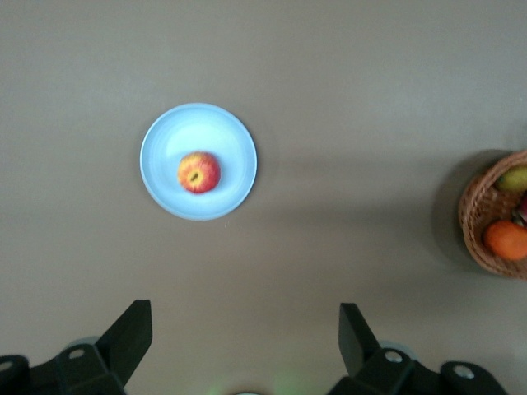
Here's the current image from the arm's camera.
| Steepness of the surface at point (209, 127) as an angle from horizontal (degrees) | 7 |
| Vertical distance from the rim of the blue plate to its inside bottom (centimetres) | 1.5 |
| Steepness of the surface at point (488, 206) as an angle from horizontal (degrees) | 6 |
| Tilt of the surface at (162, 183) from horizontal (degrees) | 15 |
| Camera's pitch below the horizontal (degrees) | 77 |
